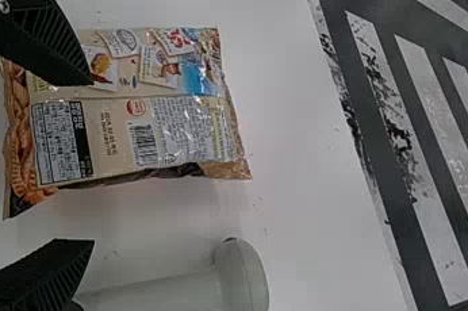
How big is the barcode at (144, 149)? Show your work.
Physical size ≈ 3.6 cm
Edge pixels: (139, 121), (147, 165)
Size in the image = √((147 - 139)² + (165 - 121)²) = 45 px
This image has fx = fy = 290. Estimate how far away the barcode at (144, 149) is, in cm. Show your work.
Distance from the camera = focal length × physical size / size in the image = 290 × 3.6 / 45 = 23.2 cm
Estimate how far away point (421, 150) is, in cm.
221.1
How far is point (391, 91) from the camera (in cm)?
232.2
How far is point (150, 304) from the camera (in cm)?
20.3
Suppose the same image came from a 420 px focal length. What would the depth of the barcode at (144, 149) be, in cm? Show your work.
Distance from the camera = focal length × physical size / size in the image = 420 × 3.6 / 45 = 33.6 cm
